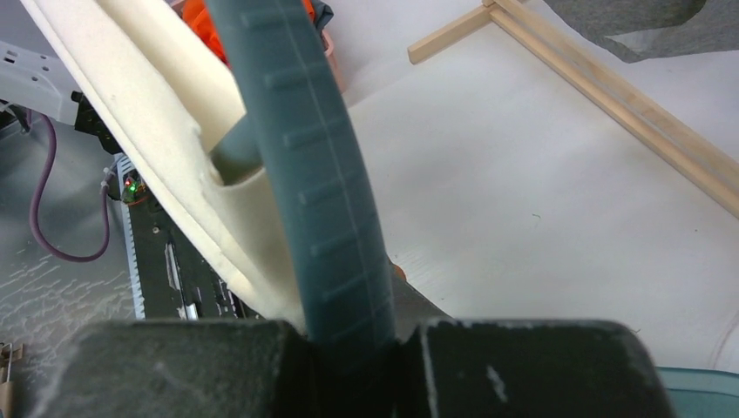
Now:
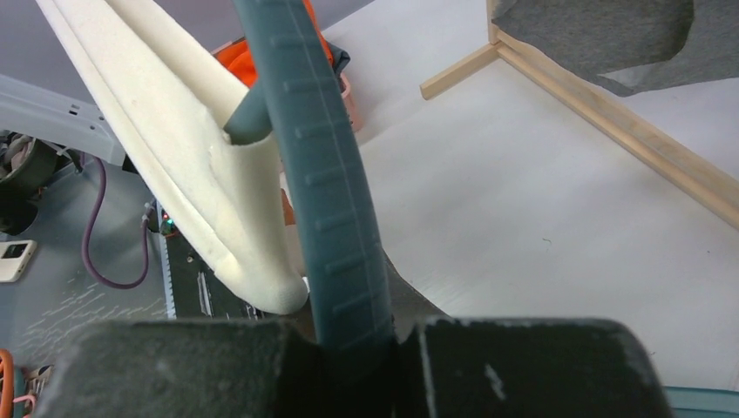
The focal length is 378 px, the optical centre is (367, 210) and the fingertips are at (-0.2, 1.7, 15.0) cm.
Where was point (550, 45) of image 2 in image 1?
[559, 0]
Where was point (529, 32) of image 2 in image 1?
out of view
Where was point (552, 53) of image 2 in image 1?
[560, 8]
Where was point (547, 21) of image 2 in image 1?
out of view
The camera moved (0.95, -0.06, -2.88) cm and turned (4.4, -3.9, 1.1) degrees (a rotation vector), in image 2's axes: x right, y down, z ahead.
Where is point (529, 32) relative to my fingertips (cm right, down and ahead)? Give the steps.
Match in image 1: out of view, so can't triangulate
Estimated depth ≈ 29.5 cm
Right of the camera = (x - centre x) × depth / focal length = (529 - 367) × 29.5 / 378 = 12.6 cm
Down from the camera = (y - centre y) × depth / focal length = (32 - 210) × 29.5 / 378 = -13.9 cm
From the fingertips = (right, down, depth) - fingertips = (12.6, -13.9, 29.5) - (-0.2, 1.7, 15.0) = (12.8, -15.6, 14.5) cm
If I closed now, would that point be between the fingertips? no
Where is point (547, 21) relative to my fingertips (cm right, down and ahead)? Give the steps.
Match in image 1: out of view, so can't triangulate
Estimated depth ≈ 28.7 cm
Right of the camera ≈ 13.8 cm
Down from the camera ≈ -14.5 cm
From the fingertips = (right, down, depth) - fingertips = (13.8, -14.5, 28.7) - (-0.2, 1.7, 15.0) = (14.0, -16.2, 13.7) cm
If I closed now, would that point be between the fingertips? no
